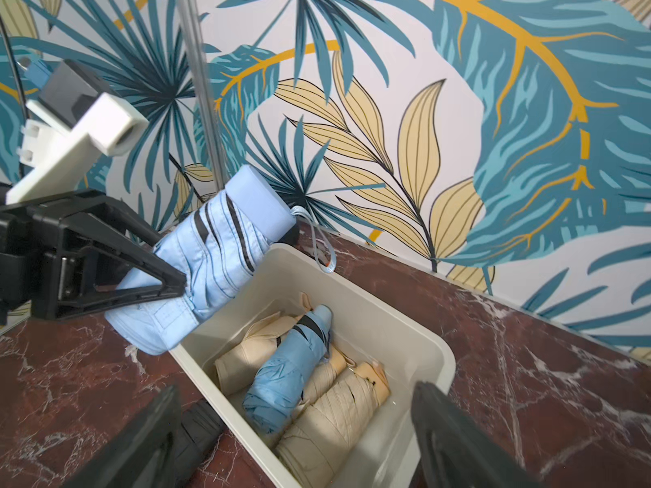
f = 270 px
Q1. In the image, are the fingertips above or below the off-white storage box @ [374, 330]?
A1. In the image, the fingertips are below the off-white storage box @ [374, 330].

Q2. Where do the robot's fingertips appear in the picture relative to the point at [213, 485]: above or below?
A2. The robot's fingertips appear above the point at [213, 485] in the picture.

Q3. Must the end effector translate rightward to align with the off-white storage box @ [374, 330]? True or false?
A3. True

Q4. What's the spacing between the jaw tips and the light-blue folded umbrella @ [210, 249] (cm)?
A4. The light-blue folded umbrella @ [210, 249] is 13.1 cm away.

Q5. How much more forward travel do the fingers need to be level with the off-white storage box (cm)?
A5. 22.5 cm.

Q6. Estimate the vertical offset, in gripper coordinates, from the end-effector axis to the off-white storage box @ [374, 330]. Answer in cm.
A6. The up/down offset of the off-white storage box @ [374, 330] from the tool axis, in the gripper frame, is 18.4 cm down.

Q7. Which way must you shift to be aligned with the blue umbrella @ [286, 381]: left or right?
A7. Hmm, left.

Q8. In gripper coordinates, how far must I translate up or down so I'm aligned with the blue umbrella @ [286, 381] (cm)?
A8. For the arm to point straight at the blue umbrella @ [286, 381], its up/down shift in the gripper's frame is 20.9 cm down.

